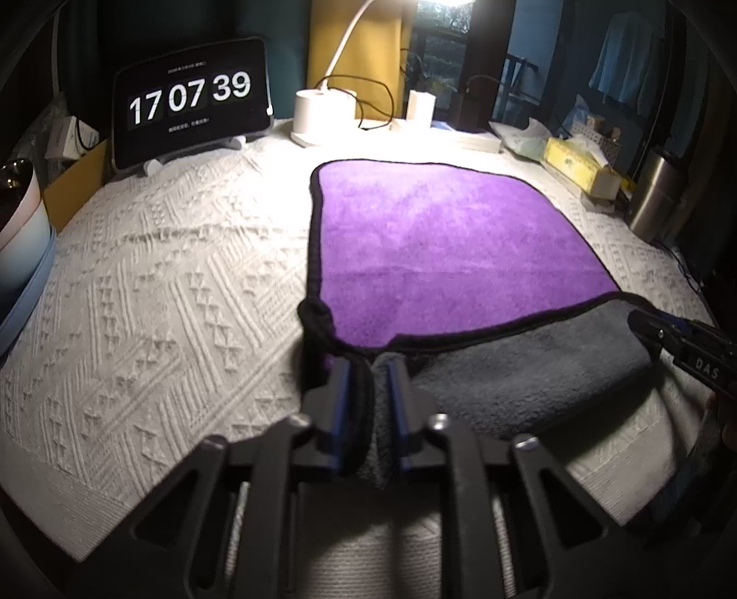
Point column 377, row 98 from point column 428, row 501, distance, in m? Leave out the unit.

0.50

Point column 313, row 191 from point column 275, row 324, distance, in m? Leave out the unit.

0.15

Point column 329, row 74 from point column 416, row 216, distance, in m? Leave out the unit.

0.28

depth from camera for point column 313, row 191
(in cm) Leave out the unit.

25

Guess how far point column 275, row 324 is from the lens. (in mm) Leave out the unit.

155

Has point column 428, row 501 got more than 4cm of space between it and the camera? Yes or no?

yes

